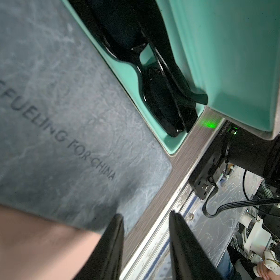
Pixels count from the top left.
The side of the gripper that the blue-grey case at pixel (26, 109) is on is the left.
